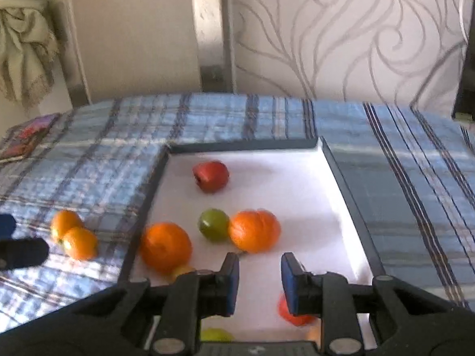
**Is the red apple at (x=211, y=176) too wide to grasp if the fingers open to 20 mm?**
Yes

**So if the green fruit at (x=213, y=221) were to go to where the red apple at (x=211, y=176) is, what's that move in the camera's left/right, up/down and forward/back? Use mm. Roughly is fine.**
Left by 9 mm, then up by 39 mm, then forward by 50 mm

